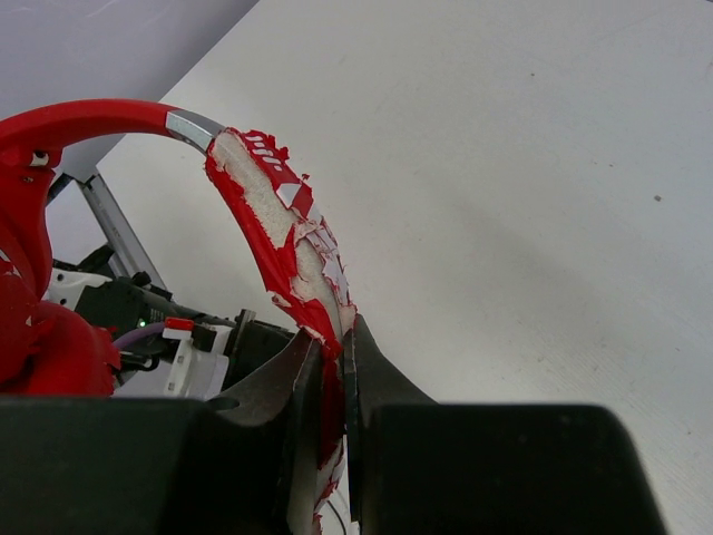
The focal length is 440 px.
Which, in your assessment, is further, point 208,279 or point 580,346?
point 208,279

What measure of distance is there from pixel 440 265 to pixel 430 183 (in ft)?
0.35

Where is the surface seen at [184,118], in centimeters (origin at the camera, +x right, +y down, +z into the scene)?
(-4.6, -4.2, 11.6)

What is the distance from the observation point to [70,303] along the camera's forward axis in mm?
375

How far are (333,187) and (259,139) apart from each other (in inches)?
18.31

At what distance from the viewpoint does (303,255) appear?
11.4 centimetres

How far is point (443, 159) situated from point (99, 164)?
2.071 feet

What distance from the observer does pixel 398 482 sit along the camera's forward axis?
31 mm

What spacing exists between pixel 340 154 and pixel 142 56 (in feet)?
1.44

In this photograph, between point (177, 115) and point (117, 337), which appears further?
point (117, 337)

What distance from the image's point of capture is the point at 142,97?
0.79 m

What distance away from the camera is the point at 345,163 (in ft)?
1.91

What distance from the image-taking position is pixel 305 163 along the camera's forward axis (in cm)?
60.7

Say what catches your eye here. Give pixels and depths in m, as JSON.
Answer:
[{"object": "earcup", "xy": [21, 289], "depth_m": 0.146}]

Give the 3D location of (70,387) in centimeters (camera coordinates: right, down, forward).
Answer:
(-10.6, 4.2, 16.0)

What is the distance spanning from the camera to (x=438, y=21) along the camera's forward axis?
606mm

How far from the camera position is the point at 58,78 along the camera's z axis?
69.3 cm
